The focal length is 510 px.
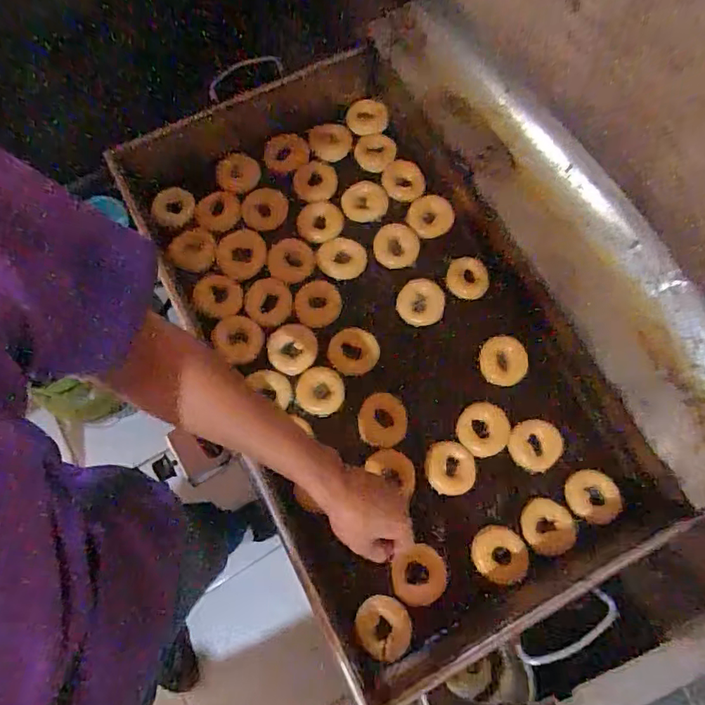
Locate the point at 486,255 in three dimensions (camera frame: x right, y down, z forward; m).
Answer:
(0.215, -0.156, 0.817)

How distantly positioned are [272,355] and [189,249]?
236 mm

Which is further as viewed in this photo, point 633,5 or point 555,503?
point 555,503

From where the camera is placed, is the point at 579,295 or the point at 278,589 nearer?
the point at 579,295

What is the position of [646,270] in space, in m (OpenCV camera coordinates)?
(0.389, -0.109, 0.674)

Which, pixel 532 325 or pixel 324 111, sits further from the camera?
pixel 324 111

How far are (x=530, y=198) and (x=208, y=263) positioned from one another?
0.53m

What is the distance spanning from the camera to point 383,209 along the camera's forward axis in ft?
2.82

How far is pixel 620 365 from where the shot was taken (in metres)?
0.71

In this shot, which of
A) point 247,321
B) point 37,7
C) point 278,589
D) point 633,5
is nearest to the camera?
point 37,7

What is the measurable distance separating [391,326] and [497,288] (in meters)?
0.18

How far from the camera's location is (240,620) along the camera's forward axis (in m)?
1.37

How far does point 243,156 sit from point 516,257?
49.0 centimetres

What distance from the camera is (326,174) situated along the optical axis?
0.87 metres

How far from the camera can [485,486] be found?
0.75 m

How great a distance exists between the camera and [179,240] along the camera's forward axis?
85.0 cm

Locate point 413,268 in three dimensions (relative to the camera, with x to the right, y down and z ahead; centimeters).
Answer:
(10.0, -13.9, 84.4)

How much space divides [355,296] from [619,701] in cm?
61.9

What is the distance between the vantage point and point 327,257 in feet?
2.75

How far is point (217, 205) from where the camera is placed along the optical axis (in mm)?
850

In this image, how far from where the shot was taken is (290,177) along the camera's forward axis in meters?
0.89

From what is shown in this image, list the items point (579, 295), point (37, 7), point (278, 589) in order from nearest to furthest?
point (37, 7) < point (579, 295) < point (278, 589)

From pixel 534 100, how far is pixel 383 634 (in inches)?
29.67
